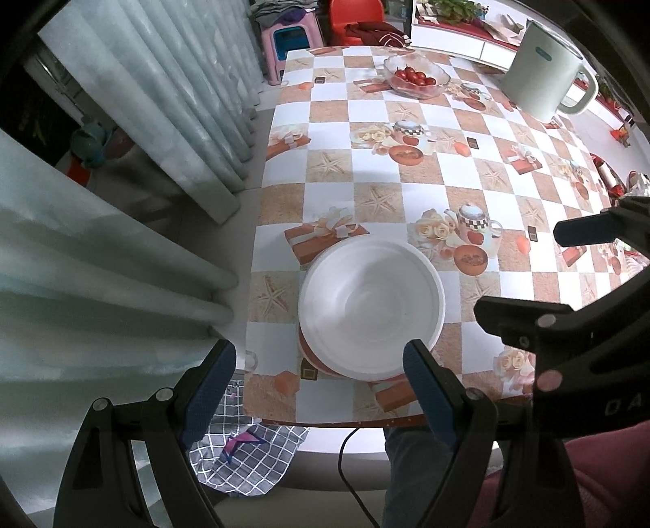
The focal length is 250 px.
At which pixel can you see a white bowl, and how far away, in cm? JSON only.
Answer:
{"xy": [372, 309], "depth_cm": 25.8}

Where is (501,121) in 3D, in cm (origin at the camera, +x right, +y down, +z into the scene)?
(36.5, -31.2, 32.4)

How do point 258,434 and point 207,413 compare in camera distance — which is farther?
point 258,434

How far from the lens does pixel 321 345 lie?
0.717 ft

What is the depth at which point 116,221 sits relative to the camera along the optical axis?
1.121 ft

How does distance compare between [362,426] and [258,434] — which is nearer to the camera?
[362,426]

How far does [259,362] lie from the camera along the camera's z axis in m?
0.28

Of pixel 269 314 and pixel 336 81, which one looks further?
pixel 336 81

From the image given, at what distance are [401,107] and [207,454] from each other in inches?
36.19

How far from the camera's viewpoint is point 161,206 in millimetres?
1040

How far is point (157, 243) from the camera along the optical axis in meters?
0.47

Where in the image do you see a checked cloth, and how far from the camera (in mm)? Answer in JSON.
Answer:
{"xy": [252, 451], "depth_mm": 586}

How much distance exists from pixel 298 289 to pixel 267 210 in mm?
116

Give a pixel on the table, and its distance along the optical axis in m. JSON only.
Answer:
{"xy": [406, 203], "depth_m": 0.302}

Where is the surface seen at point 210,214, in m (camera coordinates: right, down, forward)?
(-0.403, -0.235, 0.846)

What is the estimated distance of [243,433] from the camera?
0.64m

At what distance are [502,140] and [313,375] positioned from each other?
1.633ft

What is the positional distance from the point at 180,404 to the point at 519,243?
1.314 ft

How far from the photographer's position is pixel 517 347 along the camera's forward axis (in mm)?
69

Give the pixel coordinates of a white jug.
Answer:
[544,77]

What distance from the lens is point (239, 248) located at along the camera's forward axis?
36.93 inches
